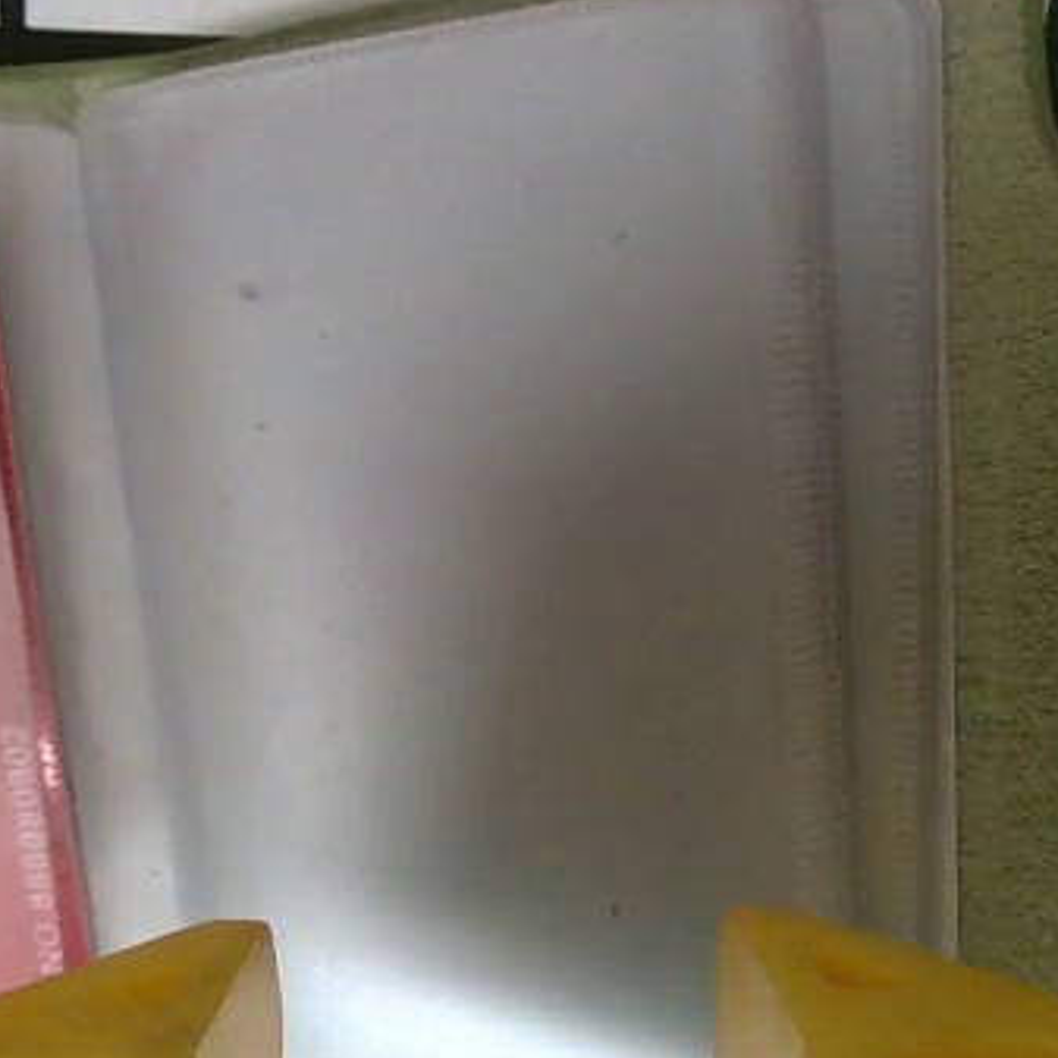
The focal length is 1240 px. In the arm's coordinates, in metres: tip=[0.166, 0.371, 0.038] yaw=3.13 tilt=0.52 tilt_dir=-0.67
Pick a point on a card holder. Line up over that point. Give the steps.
Card holder: at (1015, 390)
Spot straight below the gripper: (565, 899)
Gap right in the image ≈ 0.033 m
Gap up in the image ≈ 0.043 m
Image right, in the arm's axes = (cos(yaw), sin(yaw)) = (cos(3.13), sin(3.13)) = (-1.000, 0.012)
Image up, in the arm's axes = (-sin(yaw), cos(yaw)) = (-0.012, -1.000)
Move = gap right × image right + gap up × image up = 0.033 × (-1.000, 0.012) + 0.043 × (-0.012, -1.000) = (-0.034, -0.043) m
Goal = tip + move = (0.166, 0.371) + (-0.034, -0.043) = (0.132, 0.328) m
Length of the move = √((-0.034)² + (-0.043)²) = 0.055 m
Lined up already (within 0.02 m)? 0.055 ≥ 0.02, so no
